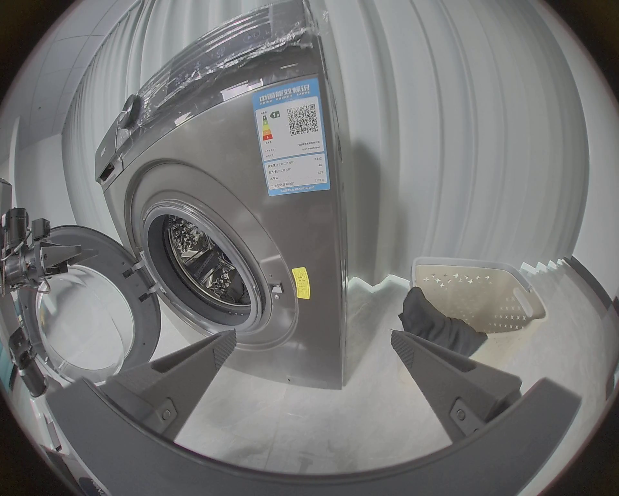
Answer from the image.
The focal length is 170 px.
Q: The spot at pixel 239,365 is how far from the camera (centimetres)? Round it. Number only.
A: 48
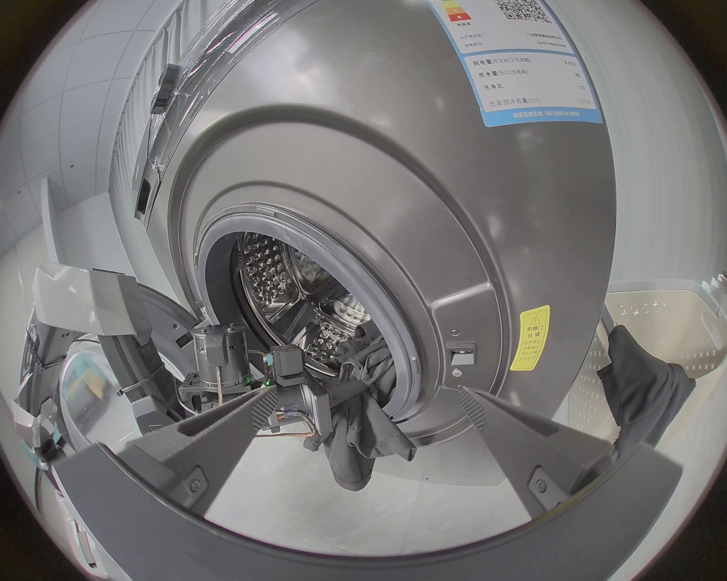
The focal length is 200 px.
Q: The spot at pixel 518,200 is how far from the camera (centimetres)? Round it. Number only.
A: 7
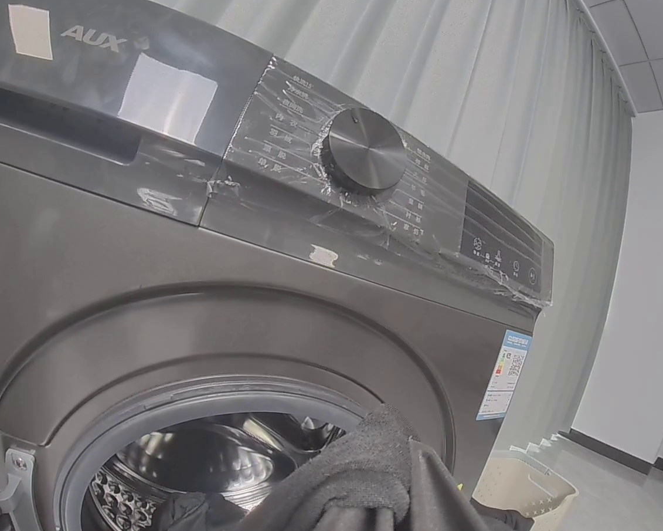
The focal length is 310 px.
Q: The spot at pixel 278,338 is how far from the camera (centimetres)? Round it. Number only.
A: 21
